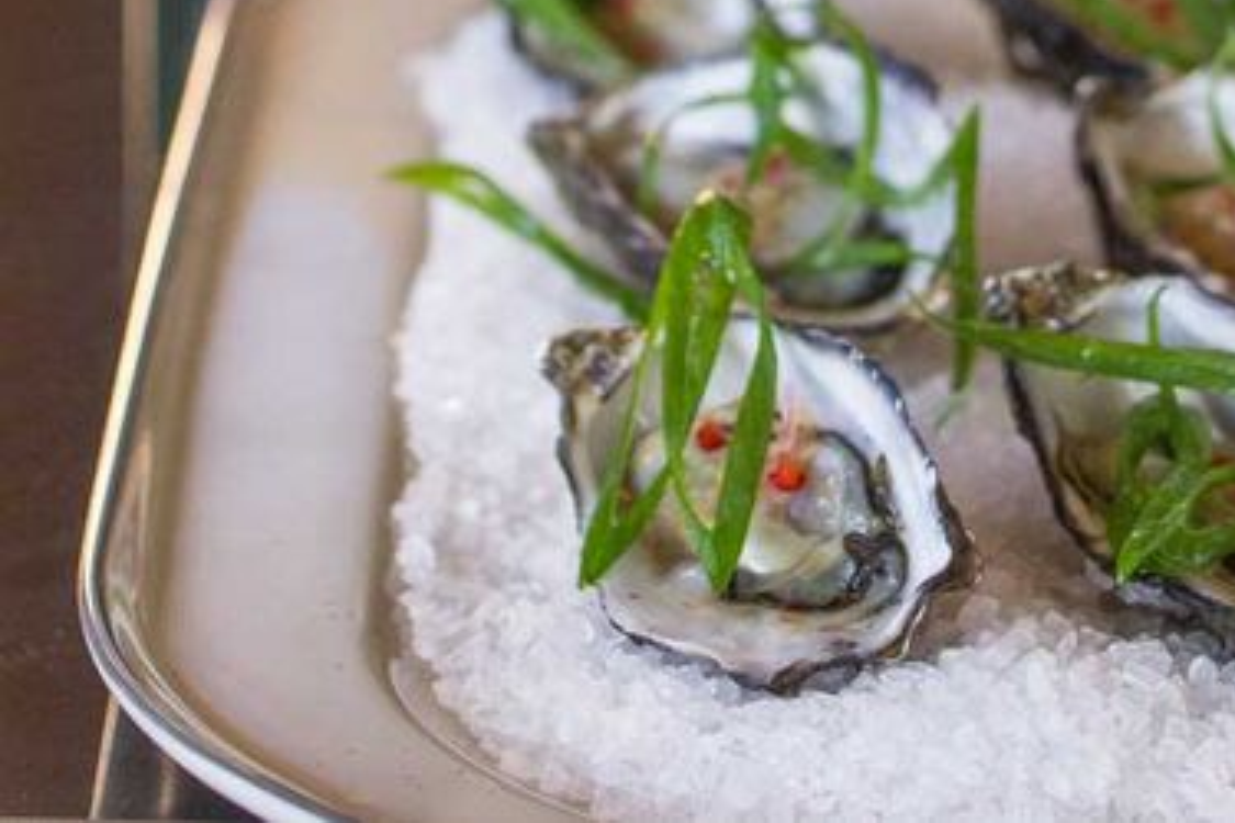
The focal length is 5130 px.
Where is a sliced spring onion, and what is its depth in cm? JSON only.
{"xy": [518, 225], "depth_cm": 73.6}
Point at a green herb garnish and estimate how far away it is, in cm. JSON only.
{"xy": [1187, 442], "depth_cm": 67.1}
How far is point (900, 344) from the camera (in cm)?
72.2
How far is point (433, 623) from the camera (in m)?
0.66
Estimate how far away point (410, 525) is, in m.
0.68
